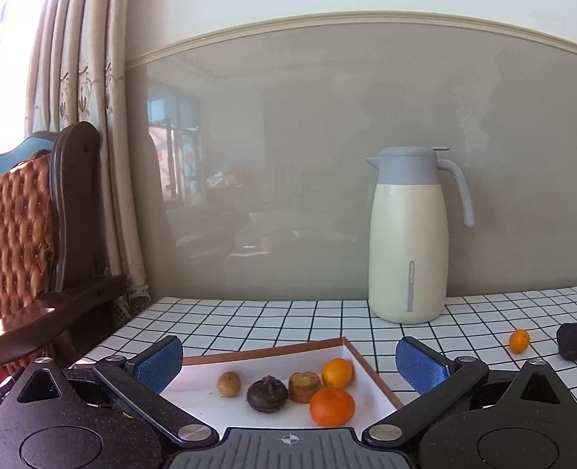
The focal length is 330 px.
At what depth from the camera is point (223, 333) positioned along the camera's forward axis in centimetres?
49.6

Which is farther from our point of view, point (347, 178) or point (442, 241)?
point (347, 178)

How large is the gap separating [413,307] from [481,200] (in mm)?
274

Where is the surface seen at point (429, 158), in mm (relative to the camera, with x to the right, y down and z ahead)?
(210, -118, 449)

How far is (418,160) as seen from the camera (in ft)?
1.47

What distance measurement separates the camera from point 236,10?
58.8cm

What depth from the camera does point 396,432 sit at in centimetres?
5.7

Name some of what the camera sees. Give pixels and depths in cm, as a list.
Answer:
- dark round fruit [267,394]: 29.6 cm

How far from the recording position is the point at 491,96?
0.52 meters

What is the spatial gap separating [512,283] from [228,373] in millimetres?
588

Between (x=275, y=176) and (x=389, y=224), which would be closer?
(x=389, y=224)

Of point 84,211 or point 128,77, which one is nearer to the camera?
point 84,211

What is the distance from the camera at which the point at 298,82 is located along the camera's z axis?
23.03 inches

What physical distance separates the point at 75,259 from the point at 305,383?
1.673ft

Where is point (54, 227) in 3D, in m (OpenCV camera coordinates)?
(-0.463, -0.024, 0.525)

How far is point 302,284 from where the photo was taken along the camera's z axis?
646mm

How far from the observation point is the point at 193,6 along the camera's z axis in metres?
0.60

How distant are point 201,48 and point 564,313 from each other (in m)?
0.89
